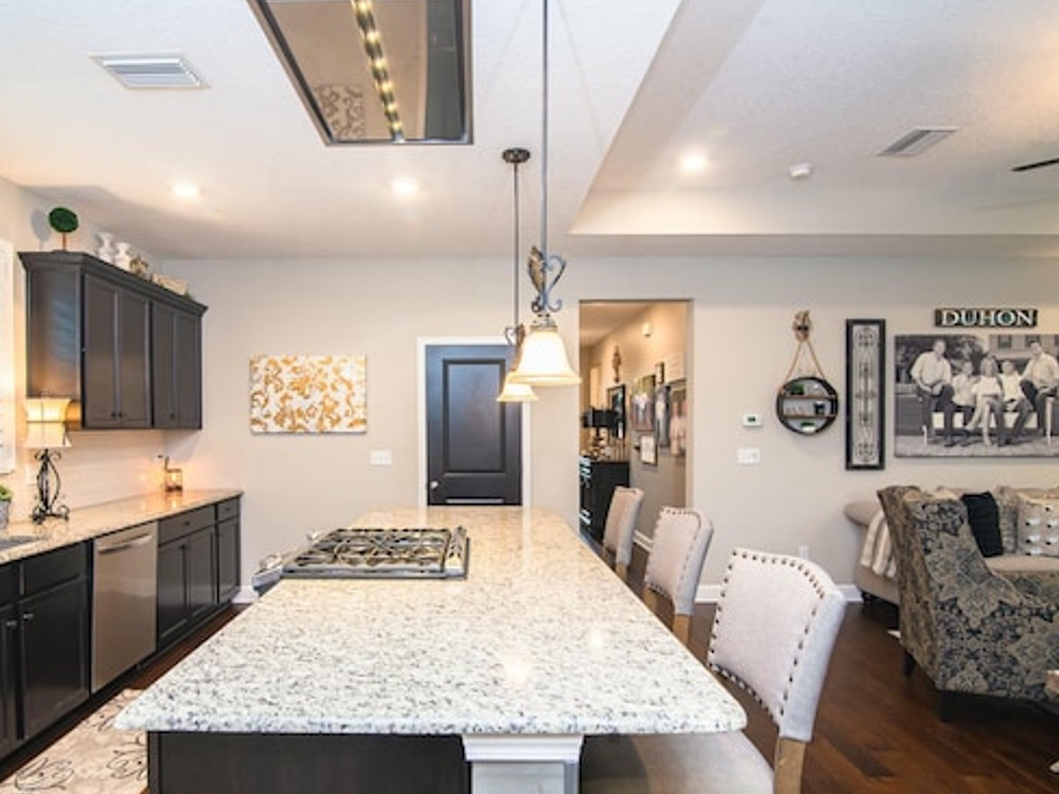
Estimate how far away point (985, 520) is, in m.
3.648
